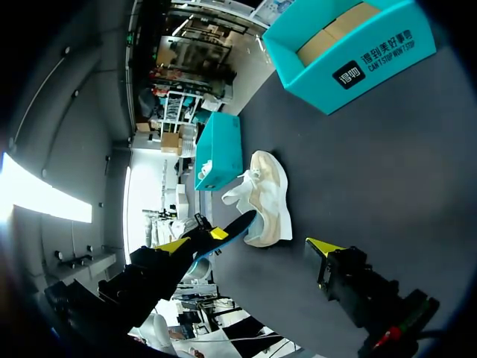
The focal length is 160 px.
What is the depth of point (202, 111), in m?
3.618
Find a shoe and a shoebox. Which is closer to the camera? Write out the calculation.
Shoe: pixel (262, 190), depth ≈ 40.0 cm
Shoebox: pixel (340, 67), depth ≈ 17.3 cm
Depths: 17.3 < 40.0
Closer: shoebox
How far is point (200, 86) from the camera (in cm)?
277.2
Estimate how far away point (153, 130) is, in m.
4.444
